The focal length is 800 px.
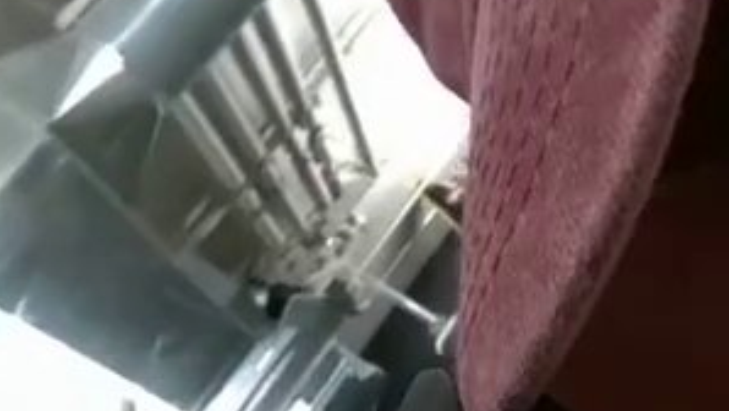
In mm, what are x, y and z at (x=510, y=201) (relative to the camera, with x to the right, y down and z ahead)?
(16, 0, 89)

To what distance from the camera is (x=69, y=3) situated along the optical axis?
2303 millimetres

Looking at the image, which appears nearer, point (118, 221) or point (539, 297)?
point (539, 297)

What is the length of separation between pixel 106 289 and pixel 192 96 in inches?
31.02

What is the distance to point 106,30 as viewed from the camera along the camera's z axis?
2022 mm

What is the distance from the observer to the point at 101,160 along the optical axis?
6.714 ft

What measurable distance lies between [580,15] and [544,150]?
0.014 m

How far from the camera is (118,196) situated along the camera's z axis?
215.9 cm

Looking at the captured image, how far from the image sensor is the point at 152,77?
2.079m

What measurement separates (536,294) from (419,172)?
445.3 centimetres

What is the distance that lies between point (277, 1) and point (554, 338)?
116.18 inches

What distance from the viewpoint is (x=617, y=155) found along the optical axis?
75 mm

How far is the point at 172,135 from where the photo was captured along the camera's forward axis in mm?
2782

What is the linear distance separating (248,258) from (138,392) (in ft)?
3.149

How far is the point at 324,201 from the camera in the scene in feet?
12.476

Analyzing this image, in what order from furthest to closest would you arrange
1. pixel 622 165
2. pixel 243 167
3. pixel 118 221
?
pixel 243 167
pixel 118 221
pixel 622 165

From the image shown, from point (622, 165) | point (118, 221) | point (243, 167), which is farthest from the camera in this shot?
point (243, 167)

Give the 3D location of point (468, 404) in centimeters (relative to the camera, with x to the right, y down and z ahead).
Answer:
(1.2, 2.3, 9.0)

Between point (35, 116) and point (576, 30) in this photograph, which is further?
point (35, 116)

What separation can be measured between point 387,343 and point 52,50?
2.901m

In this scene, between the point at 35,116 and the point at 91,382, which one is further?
the point at 91,382

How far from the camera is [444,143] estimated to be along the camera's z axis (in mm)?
4605

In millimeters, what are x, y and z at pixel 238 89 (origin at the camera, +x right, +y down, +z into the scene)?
(-447, -412, 2957)
